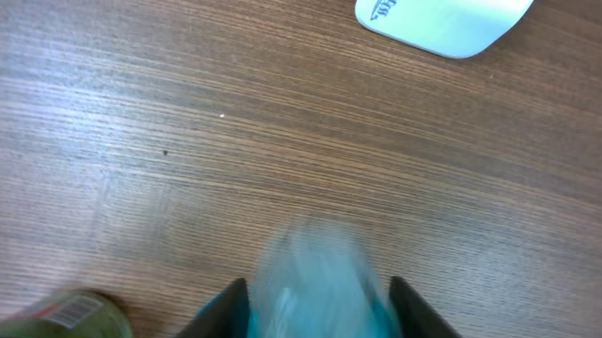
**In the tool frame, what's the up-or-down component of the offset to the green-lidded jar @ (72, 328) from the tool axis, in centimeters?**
down: 6.0

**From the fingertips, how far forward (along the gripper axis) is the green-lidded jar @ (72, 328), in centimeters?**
3.7

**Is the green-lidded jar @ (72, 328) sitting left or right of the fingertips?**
left

